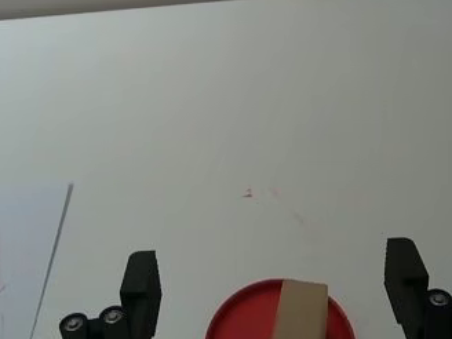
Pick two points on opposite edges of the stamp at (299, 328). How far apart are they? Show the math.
Actual size ~ 1.8 cm
Edges: (276, 325), (325, 332)
Size in pixels = sqrt((325 - 276)**2 + (332 - 325)**2) = 49 px
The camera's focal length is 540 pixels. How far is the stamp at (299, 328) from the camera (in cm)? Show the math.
Depth = focal length * actual size / size in pixels = 540 * 1.8 / 49 = 19.8 cm
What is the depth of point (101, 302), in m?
0.259
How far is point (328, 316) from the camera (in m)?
0.241
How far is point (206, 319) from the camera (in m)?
0.250
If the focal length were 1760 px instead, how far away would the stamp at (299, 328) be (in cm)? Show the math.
Depth = focal length * actual size / size in pixels = 1760 * 1.8 / 49 = 64.7 cm
